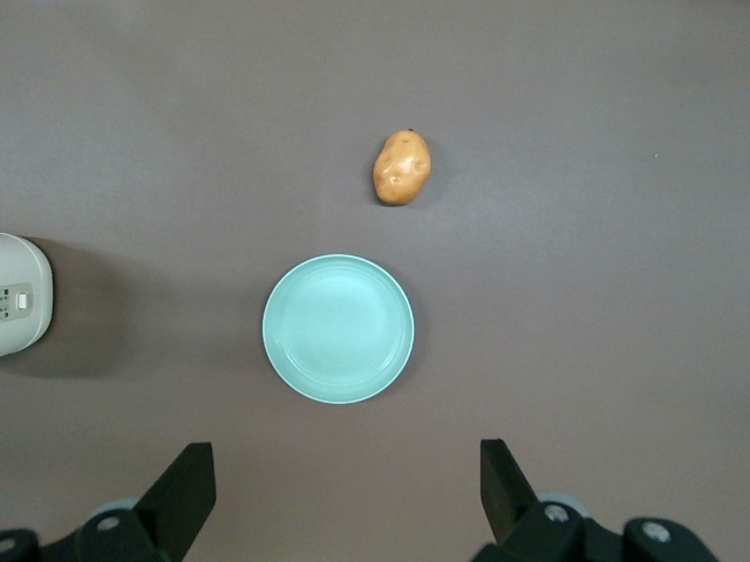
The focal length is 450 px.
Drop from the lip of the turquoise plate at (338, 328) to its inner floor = 14 millimeters
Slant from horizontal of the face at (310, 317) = 2°
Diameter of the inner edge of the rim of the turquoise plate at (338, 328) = 185 millimeters
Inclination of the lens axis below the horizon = 85°
